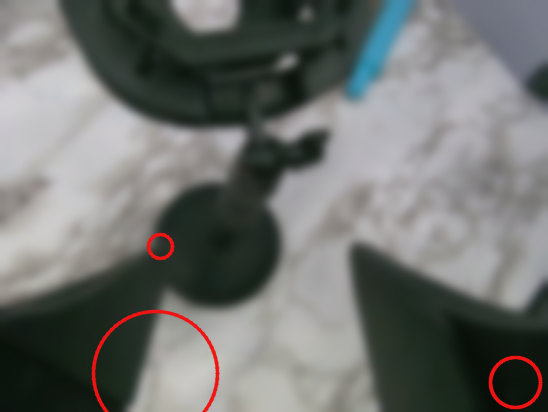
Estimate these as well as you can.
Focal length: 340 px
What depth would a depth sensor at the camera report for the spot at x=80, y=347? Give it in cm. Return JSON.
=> {"answer_cm": 8.4}
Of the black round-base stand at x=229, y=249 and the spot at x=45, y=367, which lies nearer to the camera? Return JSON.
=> {"answer": "spot at x=45, y=367"}
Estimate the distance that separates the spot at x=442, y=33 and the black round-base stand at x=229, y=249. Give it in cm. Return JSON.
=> {"answer_cm": 42.4}
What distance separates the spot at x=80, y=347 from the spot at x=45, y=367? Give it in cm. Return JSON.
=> {"answer_cm": 1.3}
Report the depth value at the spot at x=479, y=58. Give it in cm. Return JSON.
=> {"answer_cm": 46.2}
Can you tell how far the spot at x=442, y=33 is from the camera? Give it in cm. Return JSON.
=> {"answer_cm": 45.8}
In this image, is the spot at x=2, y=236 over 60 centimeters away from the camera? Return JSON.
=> {"answer": false}
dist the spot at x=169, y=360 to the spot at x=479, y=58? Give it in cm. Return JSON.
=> {"answer_cm": 53.2}
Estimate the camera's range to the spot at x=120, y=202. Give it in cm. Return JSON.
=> {"answer_cm": 28.7}
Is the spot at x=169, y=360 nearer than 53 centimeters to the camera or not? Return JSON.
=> {"answer": true}
